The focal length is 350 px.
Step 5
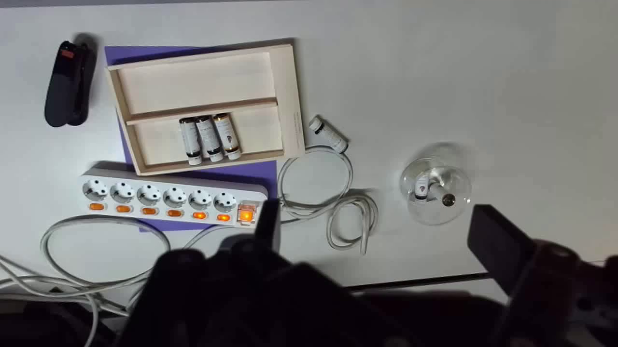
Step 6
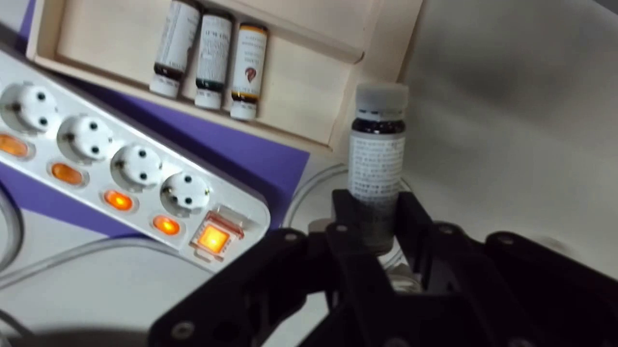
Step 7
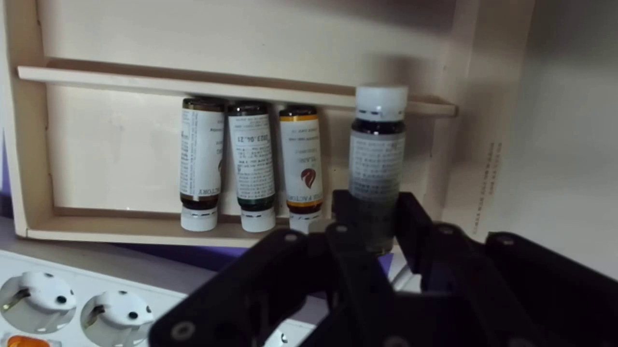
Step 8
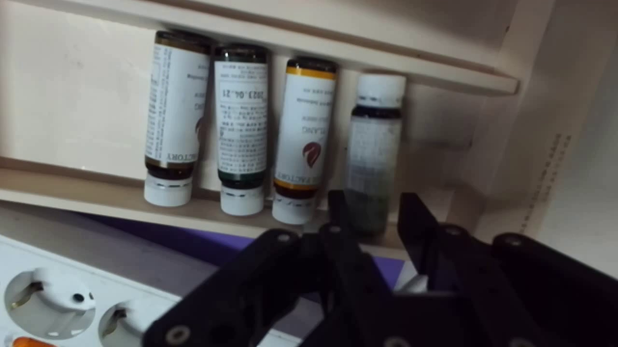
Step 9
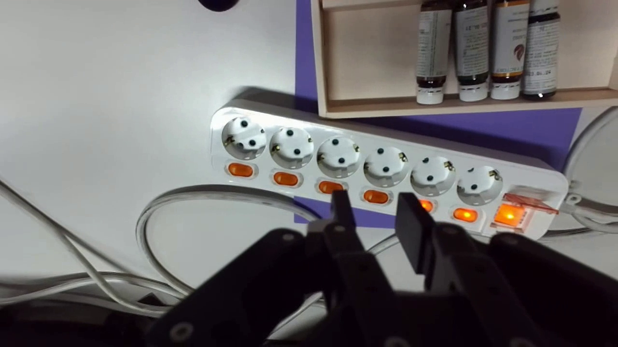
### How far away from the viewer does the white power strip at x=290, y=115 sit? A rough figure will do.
30 centimeters

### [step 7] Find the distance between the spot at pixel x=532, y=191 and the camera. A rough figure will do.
27 centimeters

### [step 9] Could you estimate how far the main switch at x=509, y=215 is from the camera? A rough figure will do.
32 centimeters

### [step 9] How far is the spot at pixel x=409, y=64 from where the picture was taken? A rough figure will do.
31 centimeters

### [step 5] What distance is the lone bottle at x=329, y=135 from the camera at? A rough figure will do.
63 centimeters

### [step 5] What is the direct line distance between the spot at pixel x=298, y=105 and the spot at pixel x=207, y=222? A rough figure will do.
26 centimeters

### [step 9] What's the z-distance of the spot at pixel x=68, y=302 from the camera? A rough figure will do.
44 centimeters

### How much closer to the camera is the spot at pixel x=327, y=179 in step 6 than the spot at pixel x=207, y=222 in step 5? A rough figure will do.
28 centimeters

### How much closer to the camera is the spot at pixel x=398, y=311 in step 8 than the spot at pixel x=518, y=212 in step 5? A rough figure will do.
68 centimeters

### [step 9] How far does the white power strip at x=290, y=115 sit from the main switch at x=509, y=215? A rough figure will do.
22 centimeters

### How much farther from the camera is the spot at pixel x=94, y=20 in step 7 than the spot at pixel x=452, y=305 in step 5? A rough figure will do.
10 centimeters

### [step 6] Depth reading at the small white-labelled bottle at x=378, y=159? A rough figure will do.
15 centimeters

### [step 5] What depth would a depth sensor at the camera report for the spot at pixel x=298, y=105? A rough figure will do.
59 centimeters

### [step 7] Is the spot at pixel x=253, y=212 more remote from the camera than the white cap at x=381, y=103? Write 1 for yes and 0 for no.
1

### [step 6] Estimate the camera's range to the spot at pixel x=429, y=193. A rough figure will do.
38 centimeters

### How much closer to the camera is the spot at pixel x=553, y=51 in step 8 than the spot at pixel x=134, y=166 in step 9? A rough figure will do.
21 centimeters

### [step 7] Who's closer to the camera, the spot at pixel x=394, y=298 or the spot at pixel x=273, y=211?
the spot at pixel x=394, y=298

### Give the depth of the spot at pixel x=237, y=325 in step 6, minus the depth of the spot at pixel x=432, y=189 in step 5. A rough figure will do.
-59 centimeters

